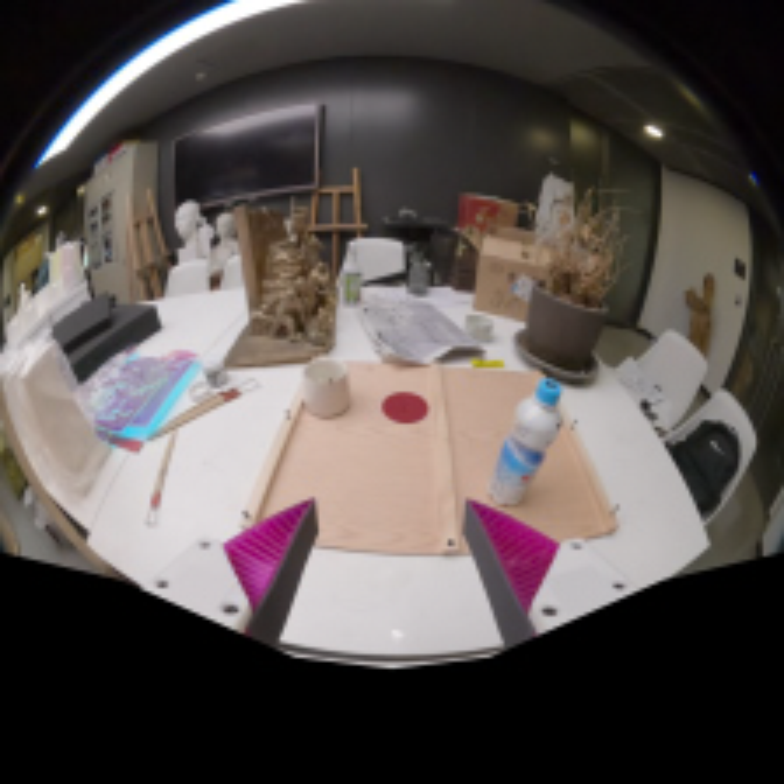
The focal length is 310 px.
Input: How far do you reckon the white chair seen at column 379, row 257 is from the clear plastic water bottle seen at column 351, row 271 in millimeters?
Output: 1056 mm
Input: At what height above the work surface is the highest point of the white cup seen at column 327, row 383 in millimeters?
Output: 79 mm
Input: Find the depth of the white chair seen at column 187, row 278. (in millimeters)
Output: 1671 mm
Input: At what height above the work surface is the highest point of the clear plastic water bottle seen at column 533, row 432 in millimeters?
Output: 202 mm
